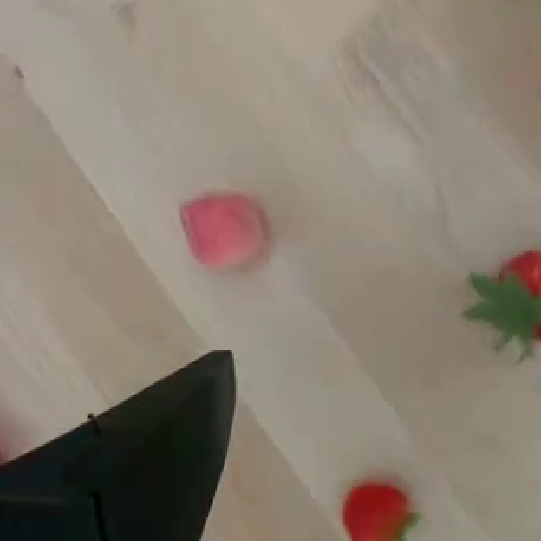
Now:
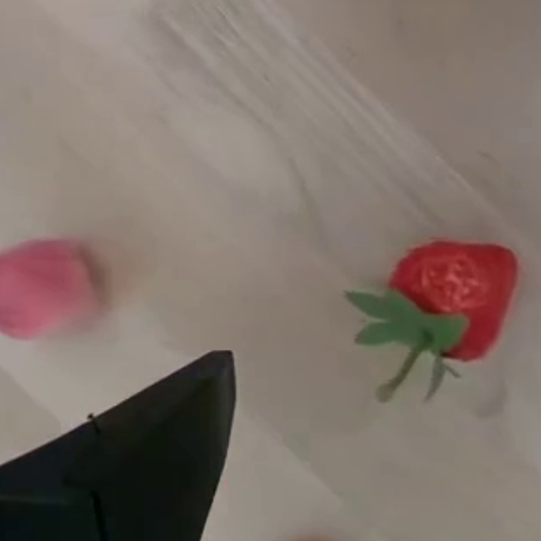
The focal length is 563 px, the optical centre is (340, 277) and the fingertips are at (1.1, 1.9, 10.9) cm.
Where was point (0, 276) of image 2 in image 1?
[209, 213]
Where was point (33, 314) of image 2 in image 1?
[226, 246]
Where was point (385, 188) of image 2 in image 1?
[503, 204]
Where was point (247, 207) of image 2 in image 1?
[390, 199]
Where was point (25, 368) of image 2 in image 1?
[189, 295]
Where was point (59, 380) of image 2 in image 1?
[214, 309]
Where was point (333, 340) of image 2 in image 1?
[437, 311]
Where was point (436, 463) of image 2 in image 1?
[499, 425]
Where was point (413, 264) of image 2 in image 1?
[518, 263]
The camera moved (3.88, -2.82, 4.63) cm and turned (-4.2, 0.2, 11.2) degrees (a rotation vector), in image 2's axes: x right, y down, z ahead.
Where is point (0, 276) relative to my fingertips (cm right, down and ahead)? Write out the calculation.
In image 1: (209, 213)
Lens distortion: small
With the camera's turn undone = (209, 213) rotated by (4.2, -0.2, -11.2) degrees = (192, 198)
Disparity in x = 192 - 0 = 192 px
Pixels from centre = 192 - 340 = -148 px
Depth = (focal length * move right - pixels from centre * move ahead) / disparity = (563 * 3.88 - (-148) * 4.63) / 192 = (2184.44 - (-685.24)) / 192 = 2869.68 / 192 = 14.9 cm
Right of the camera = (x - centre x) * depth / focal length = (0 - 340) * 14.9 / 563 = -9.0 cm
Down from the camera = (y - centre y) * depth / focal length = (276 - 277) * 14.9 / 563 = 0.0 cm
From the fingertips = (right, down, depth) - fingertips = (-9.0, 0.0, 14.9) - (1.1, 1.9, 10.9) = (-10.1, -1.9, 4.0) cm
Would the fingertips close on that exact spot? no
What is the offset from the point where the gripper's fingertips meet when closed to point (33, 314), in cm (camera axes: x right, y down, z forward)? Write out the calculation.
In image 1: (226, 246)
Lens distortion: small
With the camera's turn undone = (226, 246) rotated by (4.2, -0.2, -11.2) degrees = (215, 228)
Disparity in x = 215 - 33 = 182 px
Pixels from centre = 215 - 340 = -125 px
Depth = (focal length * move right - pixels from centre * move ahead) / disparity = (563 * 3.88 - (-125) * 4.63) / 182 = (2184.44 - (-578.75)) / 182 = 2763.19 / 182 = 15.2 cm
Right of the camera = (x - centre x) * depth / focal length = (33 - 340) * 15.2 / 563 = -8.3 cm
Down from the camera = (y - centre y) * depth / focal length = (314 - 277) * 15.2 / 563 = 1.0 cm
From the fingertips = (right, down, depth) - fingertips = (-8.3, 1.0, 15.2) - (1.1, 1.9, 10.9) = (-9.4, -0.9, 4.3) cm
Would the fingertips close on that exact spot? no
